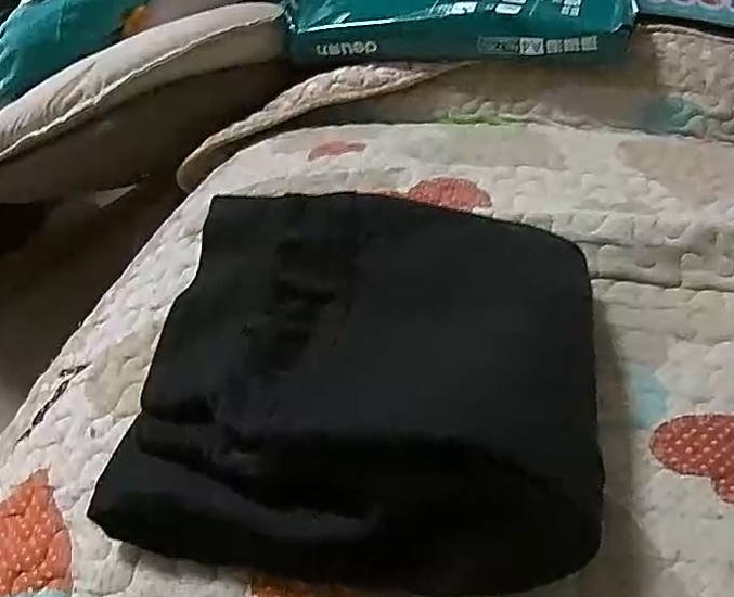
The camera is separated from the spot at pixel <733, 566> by 20.1 cm.
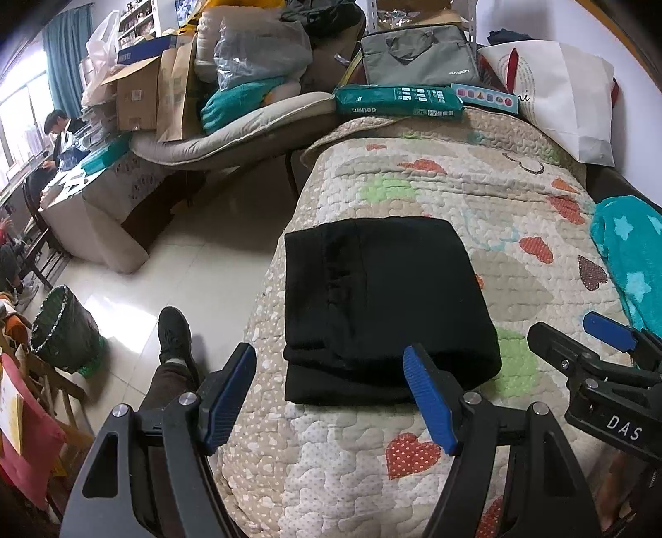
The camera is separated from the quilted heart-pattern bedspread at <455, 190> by 37.7 cm.
